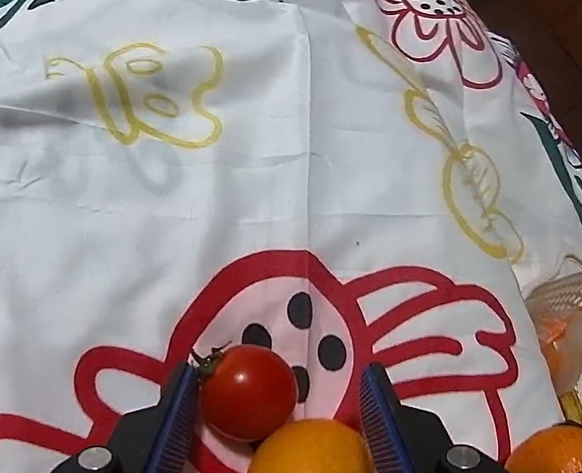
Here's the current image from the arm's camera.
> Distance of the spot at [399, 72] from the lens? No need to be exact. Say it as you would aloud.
Nine inches
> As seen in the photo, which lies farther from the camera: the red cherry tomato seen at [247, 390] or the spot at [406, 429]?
The red cherry tomato seen at [247, 390]
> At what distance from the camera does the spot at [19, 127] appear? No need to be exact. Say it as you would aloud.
Five inches
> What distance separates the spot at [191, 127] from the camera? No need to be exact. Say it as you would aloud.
Seven inches
